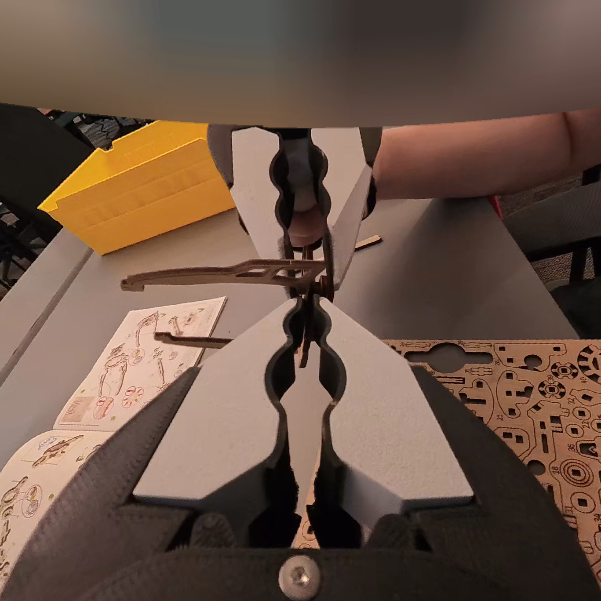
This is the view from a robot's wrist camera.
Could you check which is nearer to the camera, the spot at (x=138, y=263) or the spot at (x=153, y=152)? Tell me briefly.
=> That would be the spot at (x=138, y=263).
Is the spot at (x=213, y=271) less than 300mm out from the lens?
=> Yep
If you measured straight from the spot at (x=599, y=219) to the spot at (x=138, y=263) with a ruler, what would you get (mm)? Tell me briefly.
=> Around 592mm, point to point.
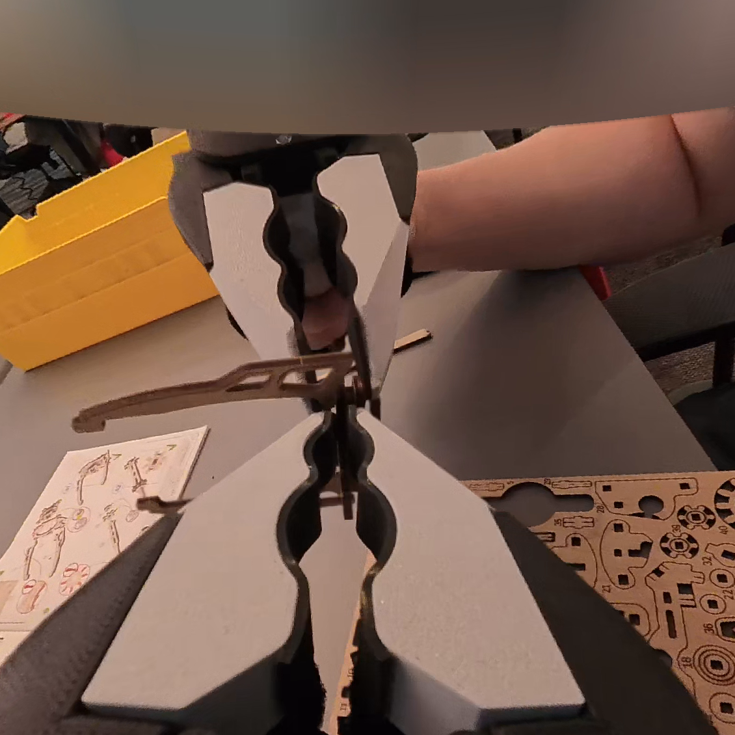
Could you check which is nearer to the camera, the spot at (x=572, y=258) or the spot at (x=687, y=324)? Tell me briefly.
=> That would be the spot at (x=572, y=258).
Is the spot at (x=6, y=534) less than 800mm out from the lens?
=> Yep
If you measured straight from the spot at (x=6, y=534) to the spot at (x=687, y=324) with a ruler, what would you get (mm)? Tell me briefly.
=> Around 550mm, point to point.
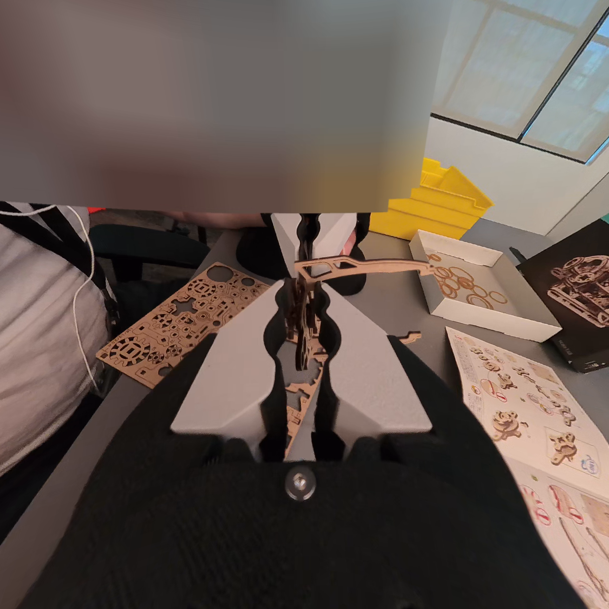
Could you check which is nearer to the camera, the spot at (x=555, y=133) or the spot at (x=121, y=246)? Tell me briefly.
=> That would be the spot at (x=121, y=246).
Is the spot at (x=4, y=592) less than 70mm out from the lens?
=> Nope
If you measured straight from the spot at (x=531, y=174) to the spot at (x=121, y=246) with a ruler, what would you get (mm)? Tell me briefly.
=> Around 3466mm, point to point.
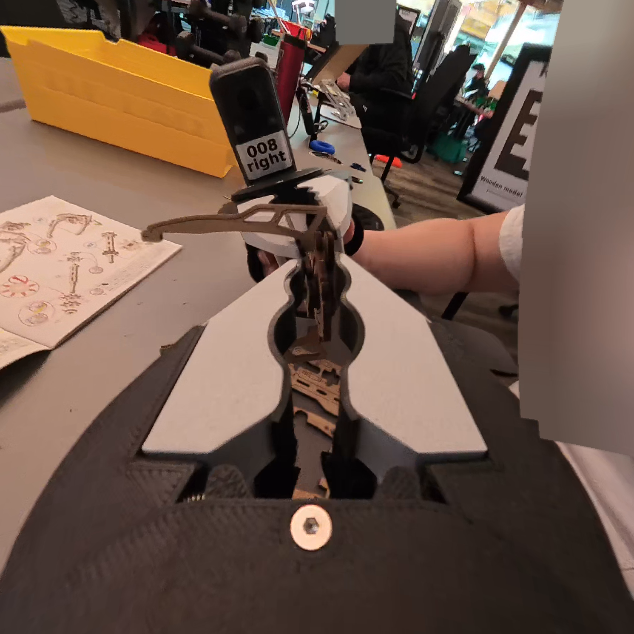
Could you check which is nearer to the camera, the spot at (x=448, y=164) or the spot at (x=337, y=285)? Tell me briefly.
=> That would be the spot at (x=337, y=285).
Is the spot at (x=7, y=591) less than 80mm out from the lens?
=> Yep
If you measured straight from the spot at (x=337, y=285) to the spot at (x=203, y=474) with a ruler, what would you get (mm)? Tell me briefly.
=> Around 80mm, point to point.
